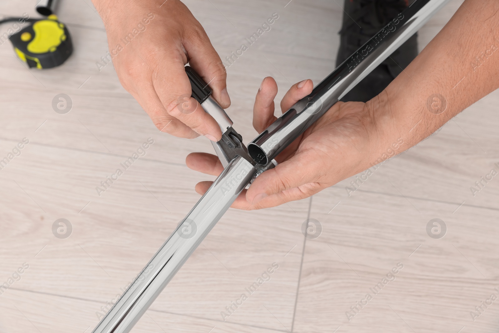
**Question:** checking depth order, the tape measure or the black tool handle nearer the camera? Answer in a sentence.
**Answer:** The nearer one is the black tool handle.

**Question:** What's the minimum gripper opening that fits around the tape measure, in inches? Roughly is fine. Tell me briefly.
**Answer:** Something like 3 inches.

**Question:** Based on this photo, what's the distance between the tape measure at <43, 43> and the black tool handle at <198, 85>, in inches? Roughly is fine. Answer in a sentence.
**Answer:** It comes to 12 inches.

